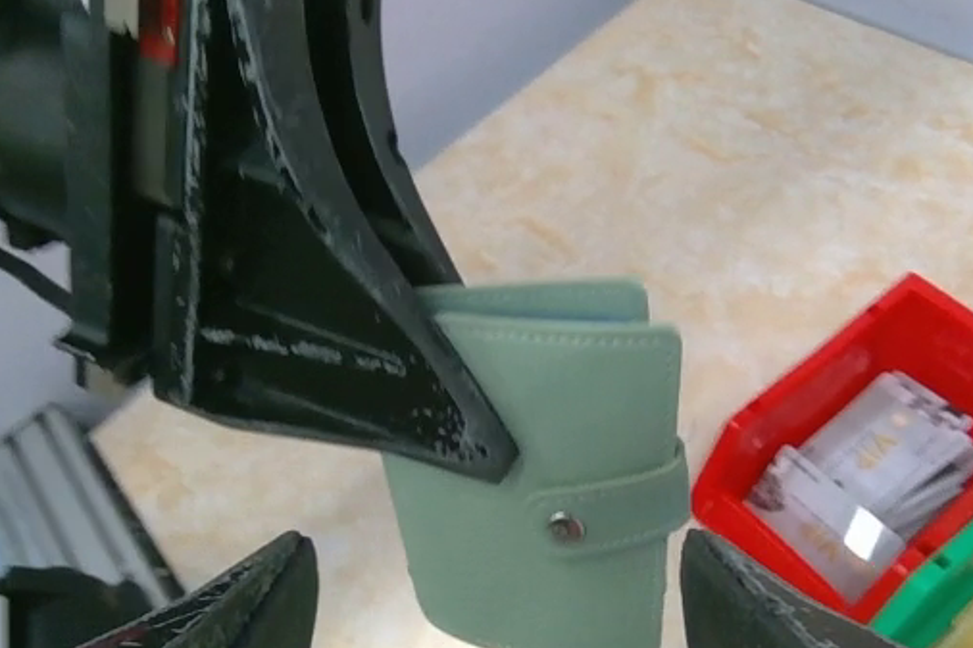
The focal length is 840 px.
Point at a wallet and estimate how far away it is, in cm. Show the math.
Location: (535, 547)
Edge pixels: (387, 473), (687, 473)
Size in pixels = 687 − 387 = 300 px
True size ≈ 8.0 cm
Depth = focal length × true size ÷ size in pixels = 840 × 8.0 ÷ 300 = 22.4 cm
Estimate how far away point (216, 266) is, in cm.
18.3
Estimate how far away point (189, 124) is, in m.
0.162
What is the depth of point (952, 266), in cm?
55.5
